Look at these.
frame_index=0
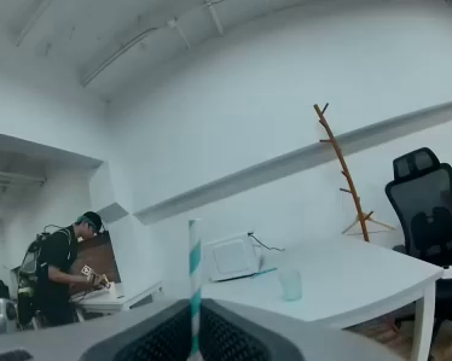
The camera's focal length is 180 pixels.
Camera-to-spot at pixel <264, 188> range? 5.4 feet
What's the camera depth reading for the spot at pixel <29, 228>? 8.3 feet
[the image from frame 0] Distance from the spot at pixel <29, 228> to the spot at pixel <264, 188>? 15.7 feet
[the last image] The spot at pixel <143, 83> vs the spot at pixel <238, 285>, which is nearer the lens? the spot at pixel <238, 285>
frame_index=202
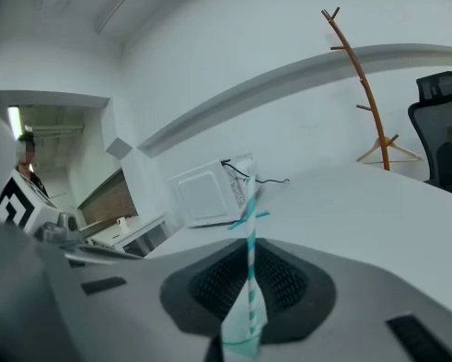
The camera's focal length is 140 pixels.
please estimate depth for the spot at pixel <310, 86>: 2.4 feet
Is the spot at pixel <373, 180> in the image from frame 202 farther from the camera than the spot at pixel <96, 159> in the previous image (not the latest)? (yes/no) no
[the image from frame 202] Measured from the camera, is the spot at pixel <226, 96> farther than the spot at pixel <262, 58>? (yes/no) yes
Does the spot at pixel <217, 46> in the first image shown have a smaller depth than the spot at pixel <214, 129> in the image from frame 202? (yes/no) no
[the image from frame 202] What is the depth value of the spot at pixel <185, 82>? 3.2 feet
